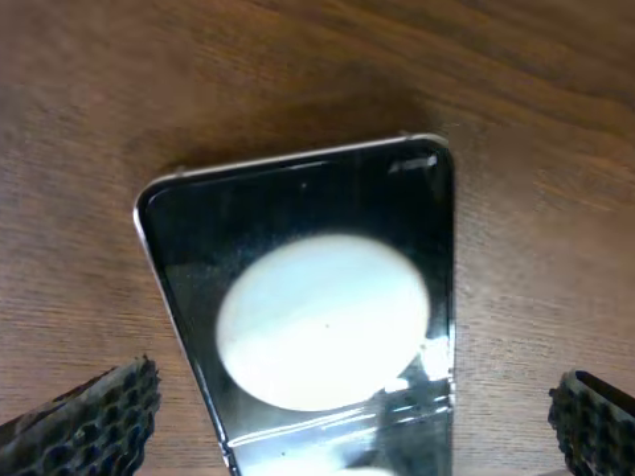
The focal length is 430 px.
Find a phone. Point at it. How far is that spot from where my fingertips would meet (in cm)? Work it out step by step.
Where the fingertips would meet: pixel (360, 390), depth ≈ 9.5 cm
Phone: pixel (298, 239), depth ≈ 9.8 cm
Ahead = object depth − fingertip depth = 9.8 − 9.5 = 0.3 cm
Right of the fingertips ≈ -1.4 cm
Down from the fingertips ≈ -3.3 cm
Total distance = √(ahead² + right² + down²) = √(0.3² + (-1.4)² + (-3.3)²) = 3.6 cm
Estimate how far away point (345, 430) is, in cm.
12.9
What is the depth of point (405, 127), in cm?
10.3
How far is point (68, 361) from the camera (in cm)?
10.8
